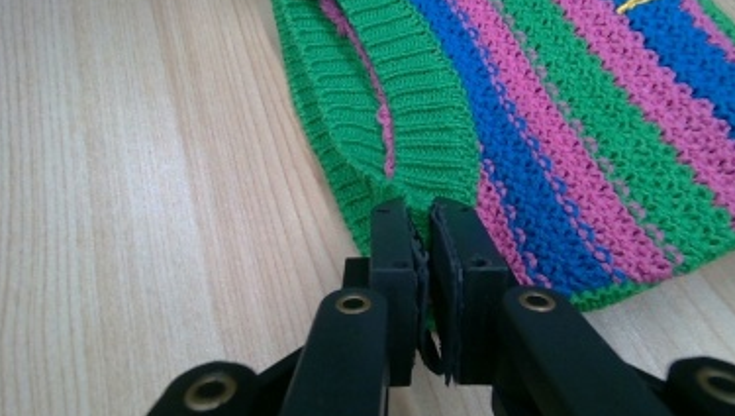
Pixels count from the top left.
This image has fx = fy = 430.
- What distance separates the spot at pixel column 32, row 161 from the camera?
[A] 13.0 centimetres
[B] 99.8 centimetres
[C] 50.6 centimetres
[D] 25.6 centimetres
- [A]
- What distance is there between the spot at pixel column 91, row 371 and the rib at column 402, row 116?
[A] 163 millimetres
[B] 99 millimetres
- [B]
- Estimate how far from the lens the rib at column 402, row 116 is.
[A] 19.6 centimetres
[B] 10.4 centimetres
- [B]
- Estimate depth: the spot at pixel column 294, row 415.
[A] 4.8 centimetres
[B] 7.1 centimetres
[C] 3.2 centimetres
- [A]
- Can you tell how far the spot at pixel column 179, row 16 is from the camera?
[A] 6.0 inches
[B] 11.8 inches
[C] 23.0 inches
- [A]
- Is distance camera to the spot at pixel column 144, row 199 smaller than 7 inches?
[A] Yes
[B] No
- [A]
